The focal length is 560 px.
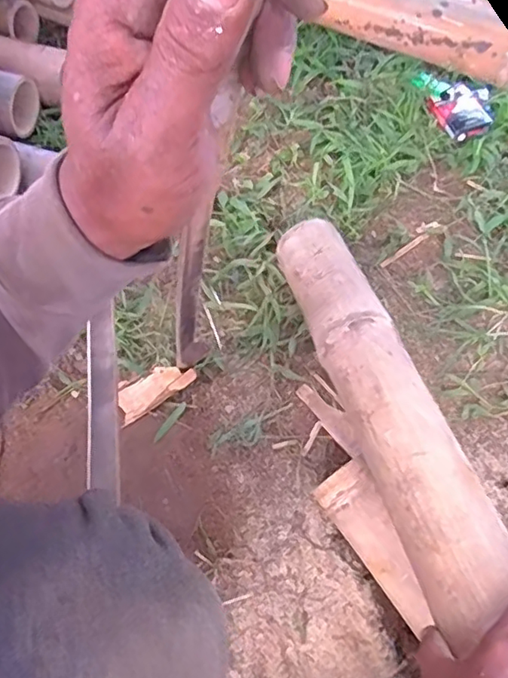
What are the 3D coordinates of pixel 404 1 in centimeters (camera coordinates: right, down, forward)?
(20.8, -46.6, 76.2)

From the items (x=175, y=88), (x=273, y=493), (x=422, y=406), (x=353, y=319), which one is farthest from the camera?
(x=273, y=493)

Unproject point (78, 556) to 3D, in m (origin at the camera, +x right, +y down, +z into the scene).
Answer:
(-0.072, 0.089, 0.228)

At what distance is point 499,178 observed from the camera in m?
0.79

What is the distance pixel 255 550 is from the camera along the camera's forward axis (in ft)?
2.01

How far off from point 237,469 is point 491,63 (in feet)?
2.05

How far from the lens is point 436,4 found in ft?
2.46

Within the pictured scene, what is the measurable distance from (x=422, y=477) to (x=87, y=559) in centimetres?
31.0

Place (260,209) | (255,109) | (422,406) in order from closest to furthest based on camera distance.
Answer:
1. (422,406)
2. (260,209)
3. (255,109)

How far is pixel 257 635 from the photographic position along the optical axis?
1.908 ft

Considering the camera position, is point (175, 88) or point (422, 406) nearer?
point (175, 88)

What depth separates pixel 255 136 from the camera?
34.17 inches

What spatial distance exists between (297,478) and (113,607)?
1.439 feet

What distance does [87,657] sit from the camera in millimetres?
206

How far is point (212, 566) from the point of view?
1.979 feet

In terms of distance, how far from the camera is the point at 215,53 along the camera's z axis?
0.16 meters

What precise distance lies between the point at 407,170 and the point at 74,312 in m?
0.66

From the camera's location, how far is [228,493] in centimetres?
63.8

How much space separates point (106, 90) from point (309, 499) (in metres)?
0.54

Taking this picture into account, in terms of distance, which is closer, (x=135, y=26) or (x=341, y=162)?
(x=135, y=26)

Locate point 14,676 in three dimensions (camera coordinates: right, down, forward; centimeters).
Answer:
(-8.5, 12.0, 19.9)

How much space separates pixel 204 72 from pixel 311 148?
71.8 cm

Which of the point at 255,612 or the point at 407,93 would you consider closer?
the point at 255,612
